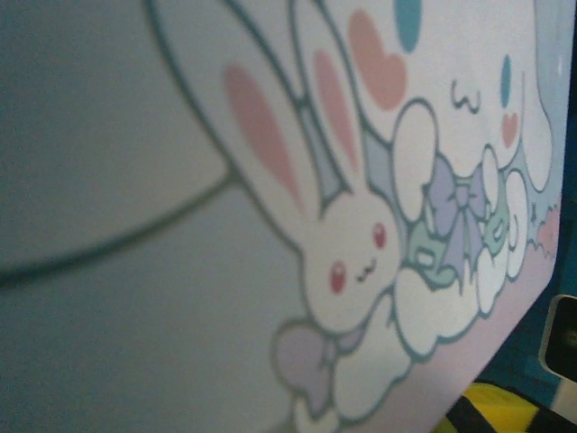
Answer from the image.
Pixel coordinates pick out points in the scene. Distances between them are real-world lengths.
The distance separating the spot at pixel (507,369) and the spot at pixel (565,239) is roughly 0.238 metres.
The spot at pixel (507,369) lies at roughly 0.593 metres from the camera.
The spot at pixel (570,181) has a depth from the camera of 0.564 metres.
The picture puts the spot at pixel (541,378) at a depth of 0.567 metres.
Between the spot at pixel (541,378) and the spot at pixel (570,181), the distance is 0.324 metres.
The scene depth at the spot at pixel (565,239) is 0.561 metres.
